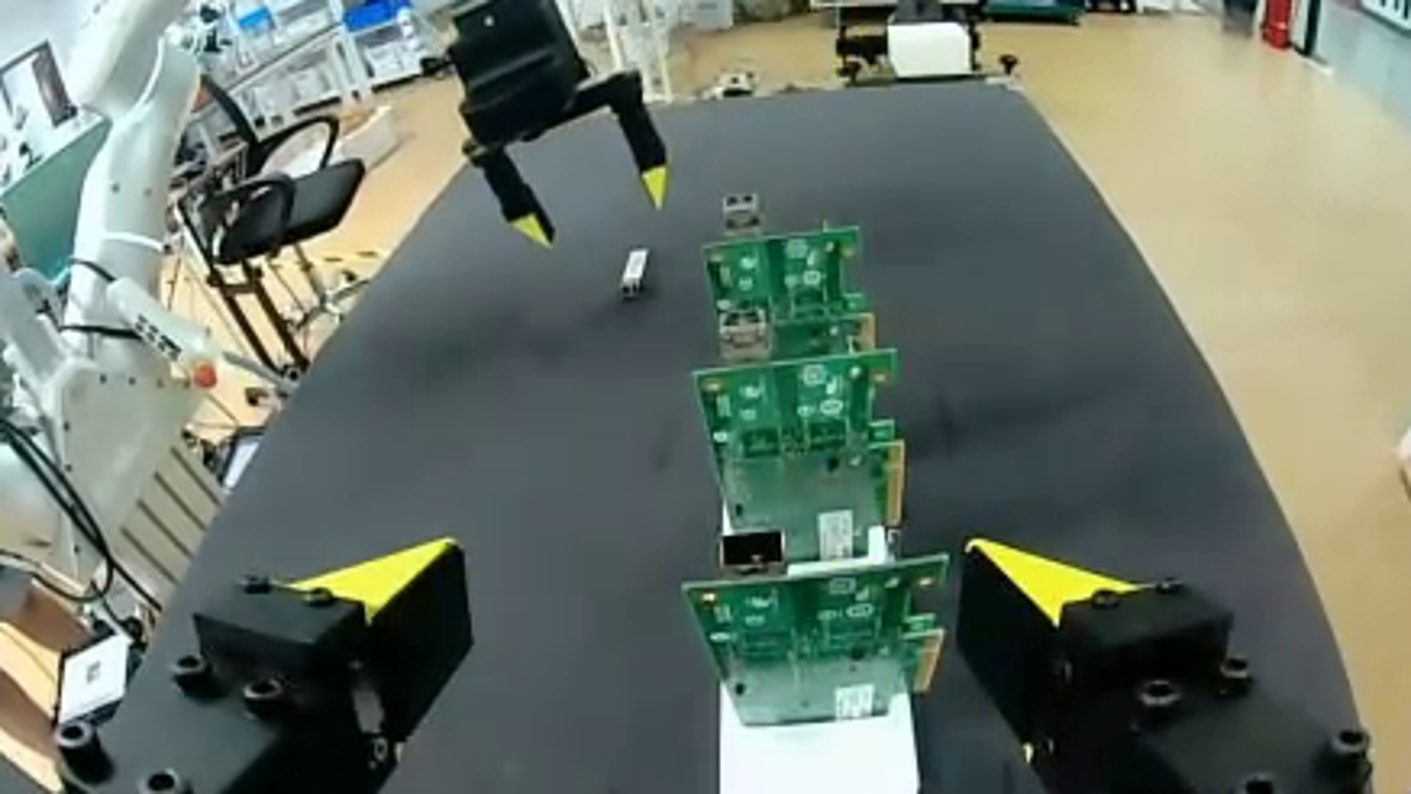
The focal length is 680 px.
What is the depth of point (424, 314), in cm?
53.5
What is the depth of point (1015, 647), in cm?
8.3
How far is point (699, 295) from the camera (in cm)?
50.3
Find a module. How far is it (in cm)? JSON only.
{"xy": [805, 456], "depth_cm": 24.0}
